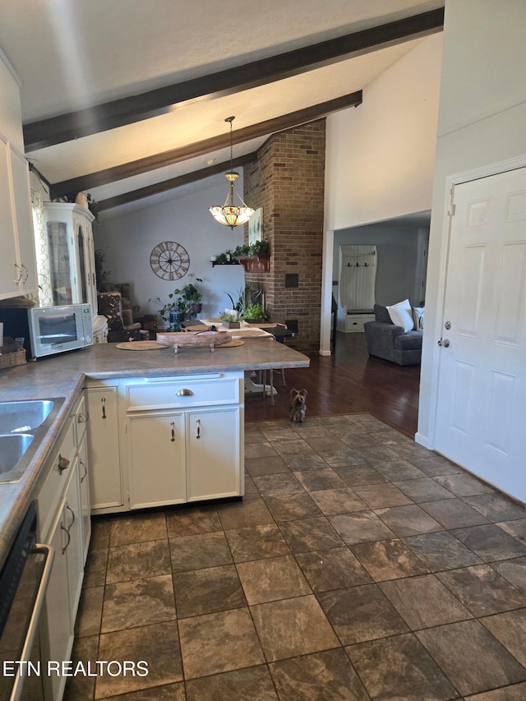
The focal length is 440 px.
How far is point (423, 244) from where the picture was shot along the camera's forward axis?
957cm

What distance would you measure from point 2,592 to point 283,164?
696 cm

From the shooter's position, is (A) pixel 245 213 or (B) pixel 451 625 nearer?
(B) pixel 451 625

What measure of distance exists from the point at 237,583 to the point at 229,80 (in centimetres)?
359

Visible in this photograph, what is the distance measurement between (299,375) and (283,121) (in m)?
3.46

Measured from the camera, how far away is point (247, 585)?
6.59 feet

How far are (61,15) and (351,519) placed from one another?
2.85m

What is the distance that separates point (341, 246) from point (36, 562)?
9121mm

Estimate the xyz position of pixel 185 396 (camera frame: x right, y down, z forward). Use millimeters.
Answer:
(-423, 251, 2418)

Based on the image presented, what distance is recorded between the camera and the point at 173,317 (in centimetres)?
464

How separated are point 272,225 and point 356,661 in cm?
622

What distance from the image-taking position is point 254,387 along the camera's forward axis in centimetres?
520

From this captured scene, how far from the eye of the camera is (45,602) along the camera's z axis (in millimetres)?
1220

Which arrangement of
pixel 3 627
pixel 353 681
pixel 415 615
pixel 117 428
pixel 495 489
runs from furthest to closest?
1. pixel 495 489
2. pixel 117 428
3. pixel 415 615
4. pixel 353 681
5. pixel 3 627

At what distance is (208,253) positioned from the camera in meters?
9.46

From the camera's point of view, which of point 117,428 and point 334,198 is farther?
point 334,198

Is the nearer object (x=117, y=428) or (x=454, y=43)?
(x=117, y=428)

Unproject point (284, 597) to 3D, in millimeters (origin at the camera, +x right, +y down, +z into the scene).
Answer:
(95, 1077, 1938)

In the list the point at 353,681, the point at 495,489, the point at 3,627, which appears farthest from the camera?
the point at 495,489

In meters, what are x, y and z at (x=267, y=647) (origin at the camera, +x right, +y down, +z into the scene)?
(0.02, 1.13, 1.68)

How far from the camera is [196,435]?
2475 mm

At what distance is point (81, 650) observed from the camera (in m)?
1.65

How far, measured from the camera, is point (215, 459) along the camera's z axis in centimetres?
255
